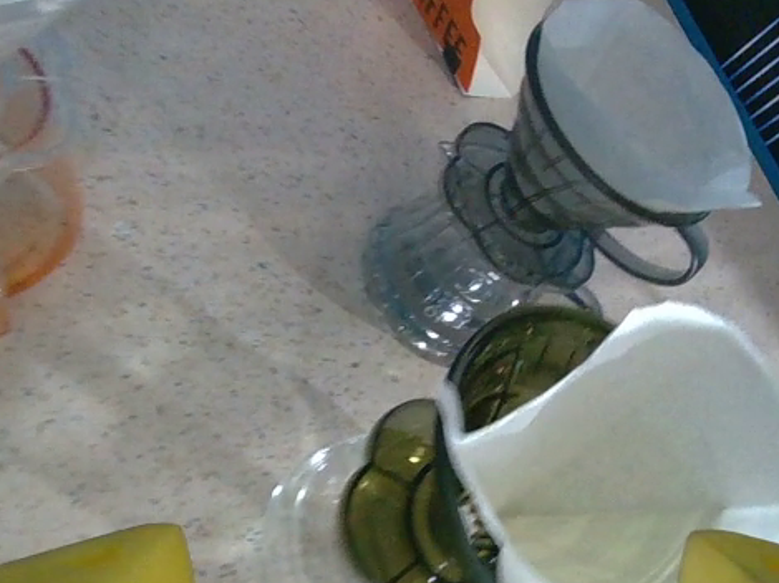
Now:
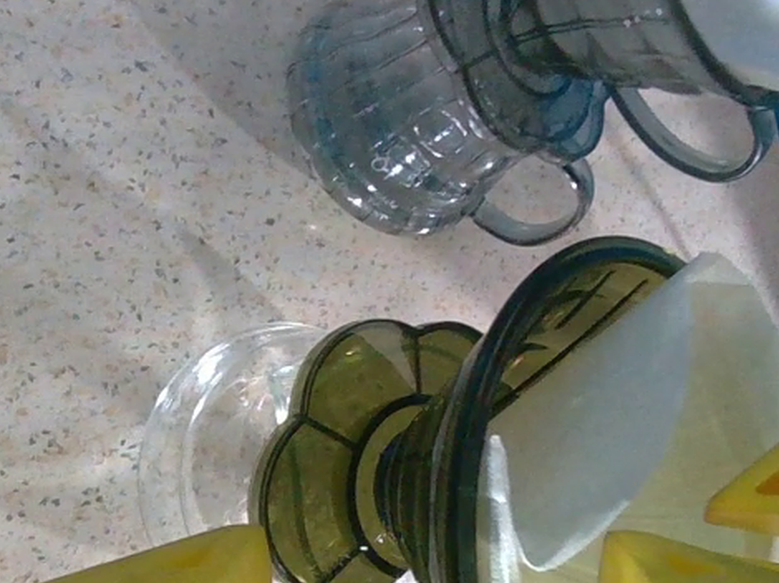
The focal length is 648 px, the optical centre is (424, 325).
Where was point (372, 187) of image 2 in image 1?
[430, 333]
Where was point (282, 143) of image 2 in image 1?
[361, 308]
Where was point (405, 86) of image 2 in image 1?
[442, 254]
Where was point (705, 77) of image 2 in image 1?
[623, 210]
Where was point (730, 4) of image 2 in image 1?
[621, 164]
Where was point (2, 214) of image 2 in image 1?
[173, 367]
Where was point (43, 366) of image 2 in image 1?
[196, 471]
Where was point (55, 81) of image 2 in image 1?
[208, 280]
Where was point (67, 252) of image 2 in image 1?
[213, 391]
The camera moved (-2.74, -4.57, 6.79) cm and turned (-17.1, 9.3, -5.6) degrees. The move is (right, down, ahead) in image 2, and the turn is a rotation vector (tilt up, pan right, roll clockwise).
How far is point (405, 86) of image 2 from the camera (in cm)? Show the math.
Same point in image 1: (442, 254)
Lens distortion: small
Without the rotation = (442, 254) rotated by (17.1, -9.3, 5.6) degrees = (350, 41)
Disparity in x = 350 - 405 = -55 px
Pixels from centre = 350 - 424 = -74 px
Depth = (focal length × move right - pixels from centre × move ahead) / disparity = (648 × (-2.74) - (-74) × 6.79) / (-55) = (-1775.52 - (-502.46)) / (-55) = -1273.06 / (-55) = 23.1 cm
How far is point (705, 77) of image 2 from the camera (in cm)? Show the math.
Same point in image 1: (623, 210)
Lens distortion: small
Without the rotation = (623, 210) rotated by (17.1, -9.3, 5.6) degrees = (546, 19)
Disparity in x = 546 - 705 = -159 px
Pixels from centre = 546 - 424 = 122 px
Depth = (focal length × move right - pixels from centre × move ahead) / disparity = (648 × (-2.74) - 122 × 6.79) / (-159) = (-1775.52 - 828.38) / (-159) = -2603.9 / (-159) = 16.4 cm
